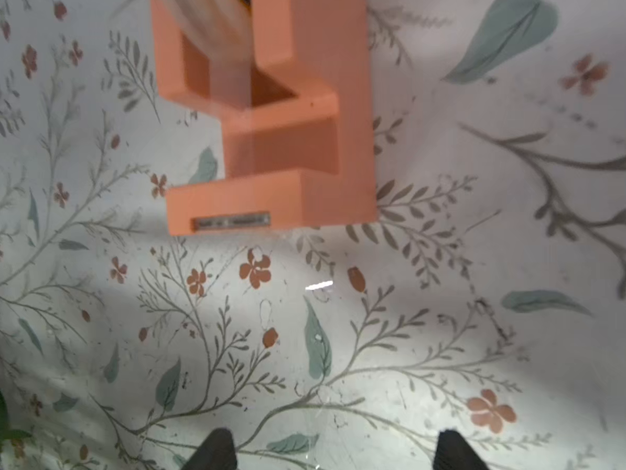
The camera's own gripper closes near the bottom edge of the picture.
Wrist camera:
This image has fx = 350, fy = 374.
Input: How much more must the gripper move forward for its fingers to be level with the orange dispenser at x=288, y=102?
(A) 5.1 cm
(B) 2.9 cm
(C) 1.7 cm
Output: A
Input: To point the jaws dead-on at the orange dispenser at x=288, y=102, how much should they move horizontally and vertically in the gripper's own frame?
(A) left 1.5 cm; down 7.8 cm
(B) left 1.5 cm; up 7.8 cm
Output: B
